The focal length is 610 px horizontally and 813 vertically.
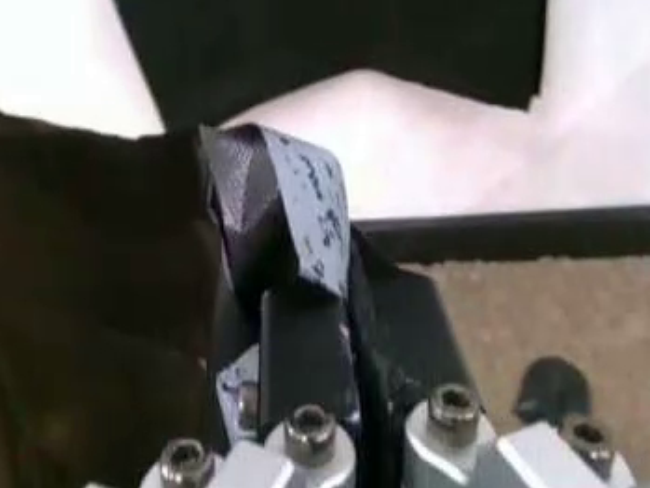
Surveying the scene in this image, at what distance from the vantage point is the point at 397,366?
100 mm

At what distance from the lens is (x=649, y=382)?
0.553 m

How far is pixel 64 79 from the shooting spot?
54.4 cm

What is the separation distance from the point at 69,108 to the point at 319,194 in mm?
510

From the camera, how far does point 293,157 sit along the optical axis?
0.400ft

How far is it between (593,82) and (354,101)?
0.189 meters

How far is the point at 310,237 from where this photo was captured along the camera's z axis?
0.118m

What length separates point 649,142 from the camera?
53.1cm

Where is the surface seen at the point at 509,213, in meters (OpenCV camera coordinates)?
(0.175, -0.022, 0.600)

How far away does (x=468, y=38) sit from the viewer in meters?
0.431

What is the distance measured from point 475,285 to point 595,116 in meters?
0.171

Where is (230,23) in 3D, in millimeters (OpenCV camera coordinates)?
(-71, -123, 447)

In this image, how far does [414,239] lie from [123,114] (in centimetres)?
30.3

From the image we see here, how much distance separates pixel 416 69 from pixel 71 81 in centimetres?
31.3

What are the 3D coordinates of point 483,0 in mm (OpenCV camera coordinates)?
(103, -120, 412)

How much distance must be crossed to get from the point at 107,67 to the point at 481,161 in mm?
342

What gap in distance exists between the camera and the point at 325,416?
0.085m

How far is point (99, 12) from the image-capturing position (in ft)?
1.617
